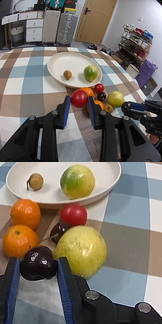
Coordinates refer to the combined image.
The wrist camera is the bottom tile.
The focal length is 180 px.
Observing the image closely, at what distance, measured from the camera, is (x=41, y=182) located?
264mm

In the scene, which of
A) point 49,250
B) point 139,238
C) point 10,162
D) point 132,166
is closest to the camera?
point 49,250

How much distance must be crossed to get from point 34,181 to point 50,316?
201 mm

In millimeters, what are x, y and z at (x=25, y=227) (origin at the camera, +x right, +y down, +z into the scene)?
(-60, -16, 183)

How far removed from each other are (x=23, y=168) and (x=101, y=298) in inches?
12.10

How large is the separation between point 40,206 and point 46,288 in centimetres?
11.1

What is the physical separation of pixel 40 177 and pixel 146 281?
21.6cm

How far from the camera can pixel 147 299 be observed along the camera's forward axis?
162 mm

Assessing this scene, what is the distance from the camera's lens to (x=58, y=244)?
16.0cm

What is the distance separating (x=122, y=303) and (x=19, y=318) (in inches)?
3.90

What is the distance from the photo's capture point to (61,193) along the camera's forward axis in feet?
0.87

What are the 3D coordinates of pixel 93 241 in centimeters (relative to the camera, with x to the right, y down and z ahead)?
(1.1, -0.1, 15.2)

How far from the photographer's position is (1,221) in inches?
9.34

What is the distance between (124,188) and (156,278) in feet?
0.52

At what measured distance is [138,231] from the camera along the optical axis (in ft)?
0.71

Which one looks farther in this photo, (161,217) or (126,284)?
(161,217)

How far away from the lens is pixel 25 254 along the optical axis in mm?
121

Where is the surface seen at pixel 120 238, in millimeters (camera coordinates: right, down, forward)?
(49, -5, 211)

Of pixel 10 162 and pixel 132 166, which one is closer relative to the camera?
pixel 132 166

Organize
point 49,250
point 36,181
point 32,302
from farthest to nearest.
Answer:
point 36,181 → point 32,302 → point 49,250

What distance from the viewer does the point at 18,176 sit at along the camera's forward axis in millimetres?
292

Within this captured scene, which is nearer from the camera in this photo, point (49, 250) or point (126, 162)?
point (49, 250)

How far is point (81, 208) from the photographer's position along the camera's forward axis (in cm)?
20.8
